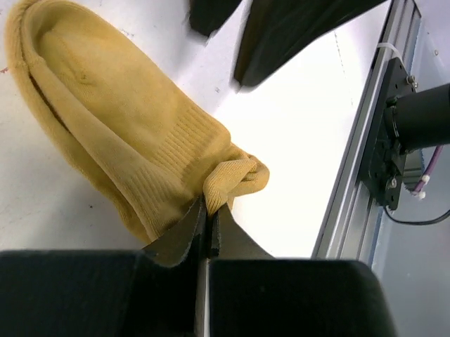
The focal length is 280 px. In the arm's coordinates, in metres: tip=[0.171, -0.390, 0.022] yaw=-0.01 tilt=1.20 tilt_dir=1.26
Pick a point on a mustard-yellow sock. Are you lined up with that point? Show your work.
Mustard-yellow sock: at (119, 121)
Where the gripper would land if lowered straight down: (201, 204)
Offset right in the picture ≈ -0.052 m
Offset up in the picture ≈ 0.034 m
Picture right, in the arm's axes = (cos(yaw), sin(yaw)) = (cos(-0.01), sin(-0.01)) = (1.000, -0.010)
Picture up, in the arm's axes = (-sin(yaw), cos(yaw)) = (0.010, 1.000)
Move = offset right × picture right + offset up × picture up = -0.052 × (1.000, -0.010) + 0.034 × (0.010, 1.000) = (-0.052, 0.035) m
New position = tip + move = (0.171, -0.390) + (-0.052, 0.035) = (0.119, -0.355) m
Distance to move = √((-0.052)² + 0.035²) = 0.063 m
Lined up (within 0.02 m)? 0.063 ≥ 0.02, so no
